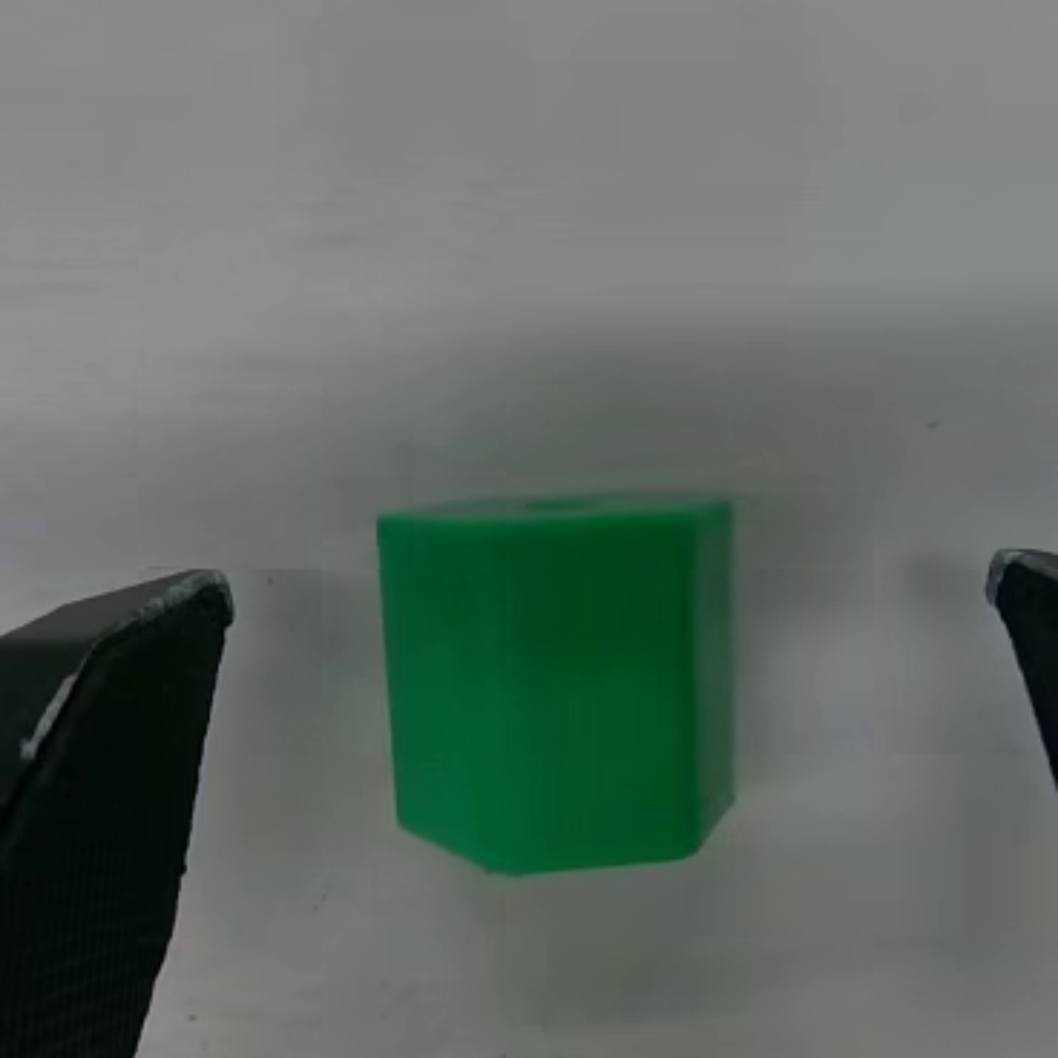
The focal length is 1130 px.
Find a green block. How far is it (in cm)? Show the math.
Pixel: (559, 677)
Edges: (554, 502), (572, 870)
Size in the image = sqrt((572 - 554)^2 + (870 - 502)^2) = 368 px
True size ≈ 2.9 cm
Distance = focal length * true size / size in the image = 1130 * 2.9 / 368 = 8.9 cm
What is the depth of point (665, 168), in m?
0.111
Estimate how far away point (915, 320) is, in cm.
11.5
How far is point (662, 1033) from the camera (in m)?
0.117
